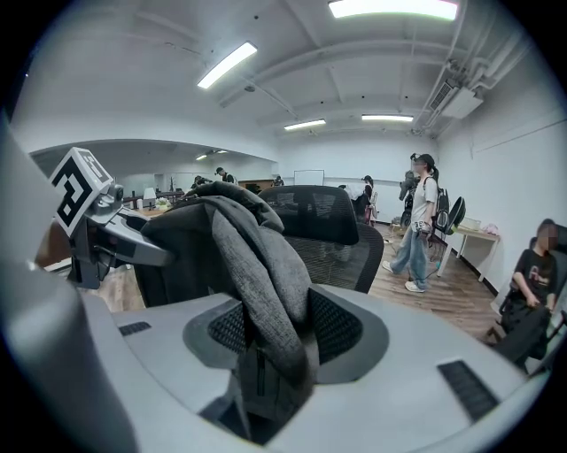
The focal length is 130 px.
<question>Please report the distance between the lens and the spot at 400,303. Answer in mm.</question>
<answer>It's about 1069 mm away.</answer>
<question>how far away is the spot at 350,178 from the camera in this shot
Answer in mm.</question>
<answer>The camera is 4348 mm from the spot at 350,178.</answer>
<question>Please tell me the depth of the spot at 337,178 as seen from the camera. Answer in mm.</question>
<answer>4601 mm, roughly.</answer>
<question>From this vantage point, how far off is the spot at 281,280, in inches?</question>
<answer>I'd say 3.8 in.</answer>
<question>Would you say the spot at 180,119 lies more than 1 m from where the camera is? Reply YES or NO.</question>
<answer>YES.</answer>
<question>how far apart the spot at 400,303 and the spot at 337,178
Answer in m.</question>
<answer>Estimated: 4.398 m.</answer>
